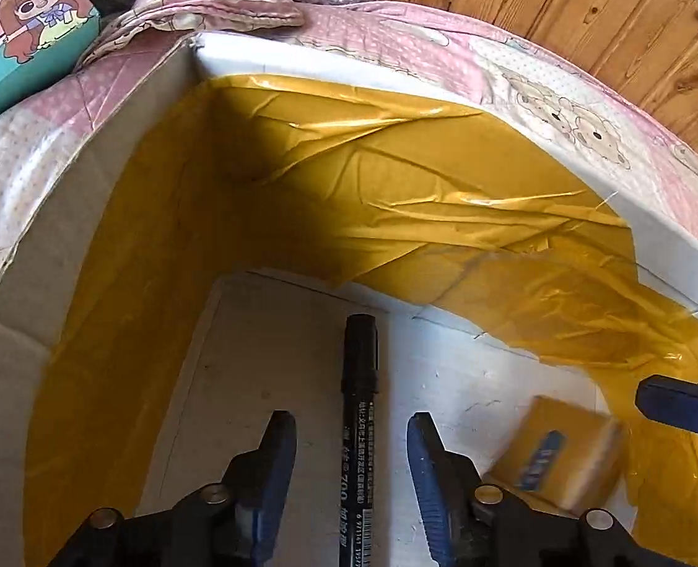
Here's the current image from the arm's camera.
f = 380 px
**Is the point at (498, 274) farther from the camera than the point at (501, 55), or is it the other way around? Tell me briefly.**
I think the point at (501, 55).

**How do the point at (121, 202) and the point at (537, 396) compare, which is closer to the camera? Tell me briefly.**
That's the point at (121, 202).

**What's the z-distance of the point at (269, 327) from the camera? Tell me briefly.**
Maybe 16.4 cm.

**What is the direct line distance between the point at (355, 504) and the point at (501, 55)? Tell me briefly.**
I get 40.6 cm.

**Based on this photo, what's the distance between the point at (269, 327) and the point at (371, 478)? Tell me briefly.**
My estimate is 7.7 cm.

